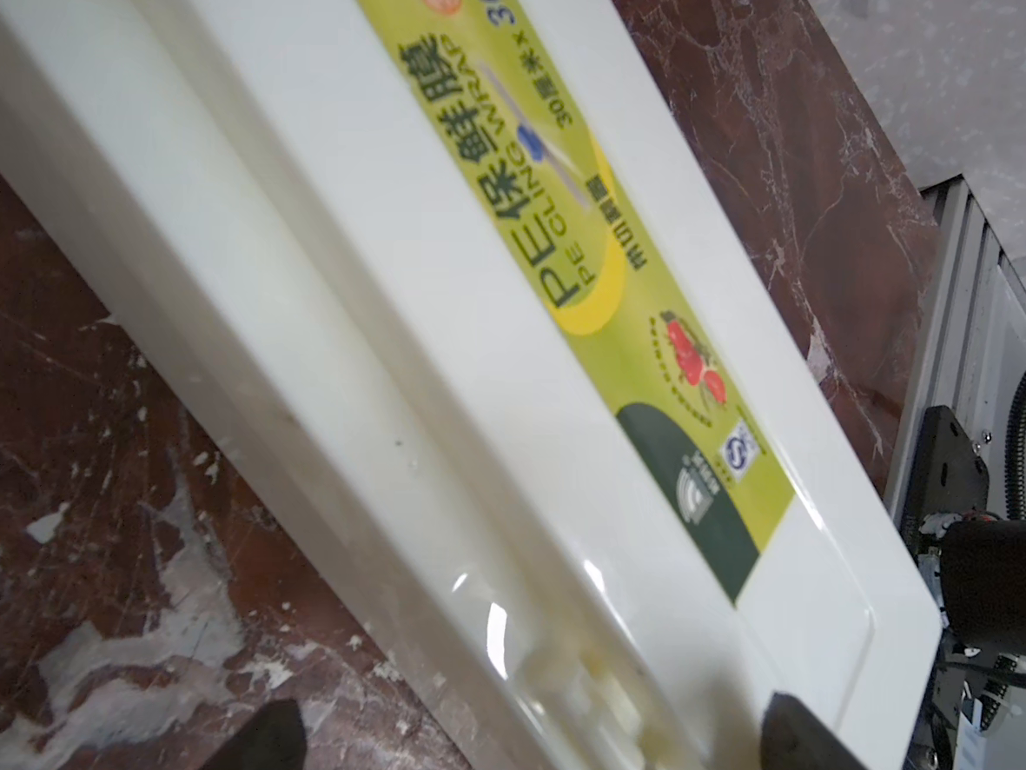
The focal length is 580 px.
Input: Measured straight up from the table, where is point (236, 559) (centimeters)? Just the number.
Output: 0.0
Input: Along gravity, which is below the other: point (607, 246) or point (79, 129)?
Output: point (79, 129)
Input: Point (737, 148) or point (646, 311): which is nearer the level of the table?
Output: point (737, 148)
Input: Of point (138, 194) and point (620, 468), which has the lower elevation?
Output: point (138, 194)
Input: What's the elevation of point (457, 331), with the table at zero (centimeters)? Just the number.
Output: 9.7
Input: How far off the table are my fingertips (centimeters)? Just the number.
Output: 8.0
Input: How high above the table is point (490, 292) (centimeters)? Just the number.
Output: 9.7
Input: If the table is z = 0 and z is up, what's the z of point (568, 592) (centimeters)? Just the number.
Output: 9.5
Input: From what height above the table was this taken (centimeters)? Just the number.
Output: 16.7
